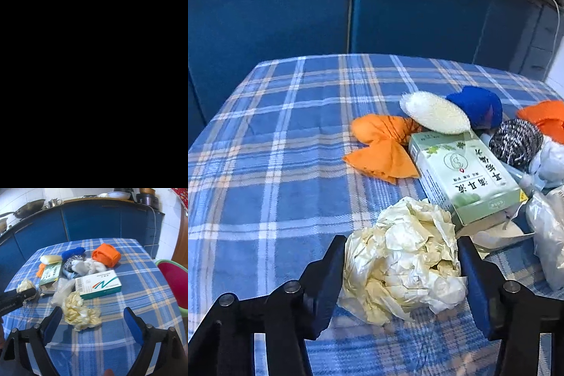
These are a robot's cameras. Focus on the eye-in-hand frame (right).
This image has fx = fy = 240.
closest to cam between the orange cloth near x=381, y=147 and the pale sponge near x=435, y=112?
Pretty sure it's the pale sponge.
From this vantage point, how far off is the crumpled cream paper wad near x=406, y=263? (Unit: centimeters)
Depth: 9.6 cm.
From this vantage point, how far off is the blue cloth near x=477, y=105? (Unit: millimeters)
I'd say 197 mm.
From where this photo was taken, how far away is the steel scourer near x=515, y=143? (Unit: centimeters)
Roughly 16.9 cm from the viewpoint.
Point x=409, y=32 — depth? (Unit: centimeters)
The depth is 52.8 cm.
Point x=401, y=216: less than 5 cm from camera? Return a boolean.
false
